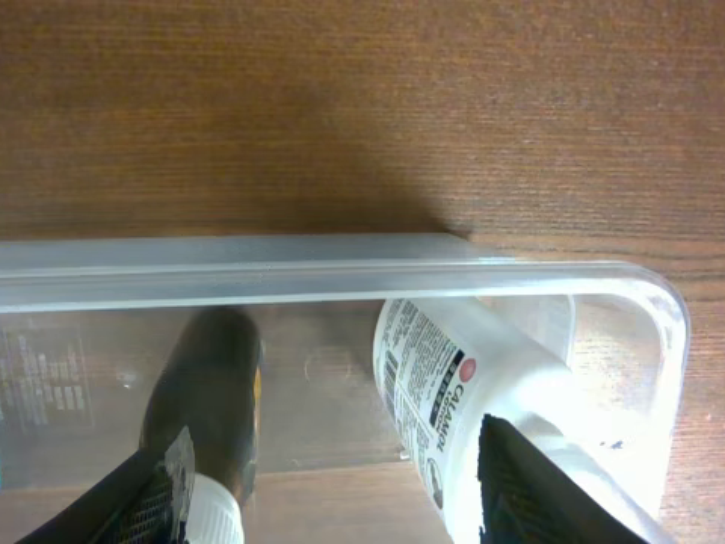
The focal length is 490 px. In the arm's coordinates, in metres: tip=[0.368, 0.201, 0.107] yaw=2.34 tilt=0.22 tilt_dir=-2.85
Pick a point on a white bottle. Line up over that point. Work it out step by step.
White bottle: at (464, 369)
Where the gripper would land: (290, 289)
Gap right in the picture ≈ 0.043 m
Gap up in the picture ≈ 0.000 m
Picture right, in the arm's axes = (cos(yaw), sin(yaw)) = (cos(2.34), sin(2.34)) = (-0.696, 0.718)
Picture up, in the arm's axes = (-sin(yaw), cos(yaw)) = (-0.718, -0.696)
Move = gap right · picture right + gap up · picture up = 0.043 · (-0.696, 0.718) + 0.000 · (-0.718, -0.696) = (-0.030, 0.031) m
Target = tip + move = (0.368, 0.201) + (-0.030, 0.031) = (0.338, 0.232) m
Length of the move = √((-0.030)² + 0.031²) = 0.043 m
Lined up to begin with (within 0.02 m)? 0.043 ≥ 0.02, so no
